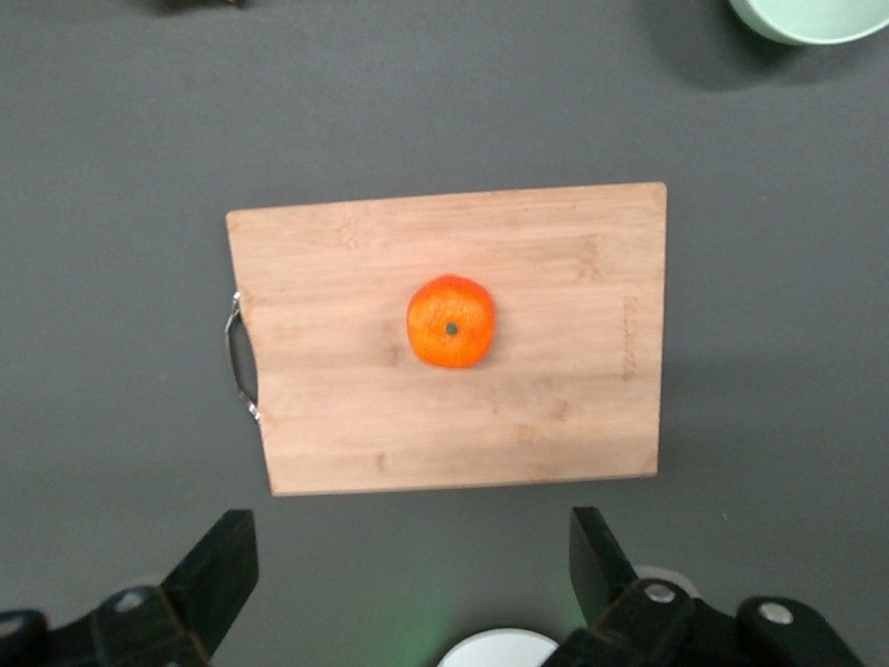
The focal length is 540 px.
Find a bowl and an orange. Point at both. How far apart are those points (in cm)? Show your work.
Bowl: pixel (788, 21), depth ≈ 36.3 cm
Orange: pixel (452, 309), depth ≈ 36.7 cm
Offset across the image ≈ 30.1 cm
Depth offset = 36.7 − 36.3 = 0.4 cm
Distance = √(offset across the image² + depth offset²) = √(30.1² + 0.4²) = 30.1 cm
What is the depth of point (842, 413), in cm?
45.5
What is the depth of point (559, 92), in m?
0.395
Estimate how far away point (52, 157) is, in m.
0.407
